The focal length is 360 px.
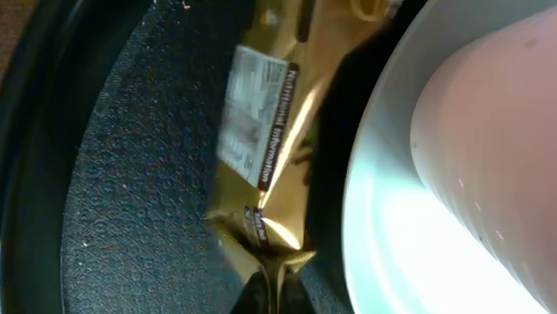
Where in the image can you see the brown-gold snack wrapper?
[268, 131]

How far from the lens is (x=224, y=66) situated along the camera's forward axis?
4.38 inches

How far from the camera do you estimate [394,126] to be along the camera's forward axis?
108mm

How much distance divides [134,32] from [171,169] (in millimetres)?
43

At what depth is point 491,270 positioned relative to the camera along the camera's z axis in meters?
0.132

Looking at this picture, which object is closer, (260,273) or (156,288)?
(260,273)

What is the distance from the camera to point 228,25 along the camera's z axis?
4.28 inches

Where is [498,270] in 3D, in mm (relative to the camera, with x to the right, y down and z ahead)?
(82, 43, 132)

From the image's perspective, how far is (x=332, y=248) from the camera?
0.419ft

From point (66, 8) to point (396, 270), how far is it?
0.423ft

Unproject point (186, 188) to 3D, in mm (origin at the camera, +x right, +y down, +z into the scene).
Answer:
(-30, 11, 118)

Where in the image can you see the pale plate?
(421,242)

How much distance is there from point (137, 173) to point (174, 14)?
5.1 centimetres

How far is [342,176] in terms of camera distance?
0.121 meters

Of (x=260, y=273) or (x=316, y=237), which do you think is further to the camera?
(x=316, y=237)

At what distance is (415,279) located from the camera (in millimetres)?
130

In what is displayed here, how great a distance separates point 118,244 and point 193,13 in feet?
0.258

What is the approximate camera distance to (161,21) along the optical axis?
0.106 metres
